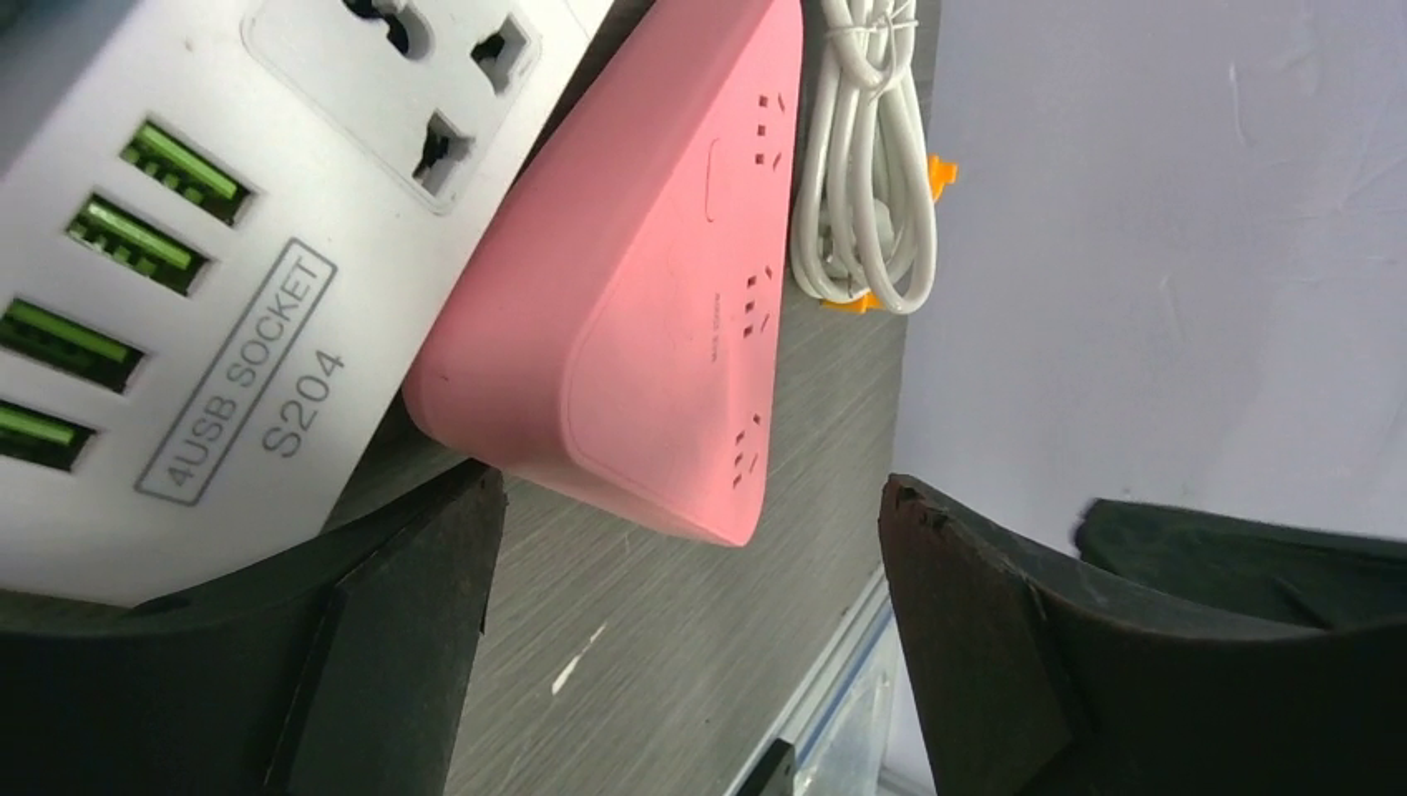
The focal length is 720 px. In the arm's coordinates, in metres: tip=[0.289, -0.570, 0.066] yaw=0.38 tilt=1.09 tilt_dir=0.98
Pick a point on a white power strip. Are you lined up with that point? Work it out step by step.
White power strip: at (266, 148)
Where the gripper would land, going straight down: (670, 482)
Error right in the picture ≈ -0.066 m
Error up in the picture ≈ 0.067 m
Picture right, in the arm's axes = (cos(yaw), sin(yaw)) = (cos(0.38), sin(0.38)) = (0.929, 0.371)
Picture up, in the arm's axes = (-sin(yaw), cos(yaw)) = (-0.371, 0.929)
Move = error right * picture right + error up * picture up = -0.066 * (0.929, 0.371) + 0.067 * (-0.371, 0.929) = (-0.086, 0.038) m
Goal = tip + move = (0.289, -0.570) + (-0.086, 0.038) = (0.203, -0.532) m
Length of the move = sqrt((-0.086)^2 + 0.038^2) = 0.094 m
Lined up (within 0.02 m)? 0.094 >= 0.02, so no
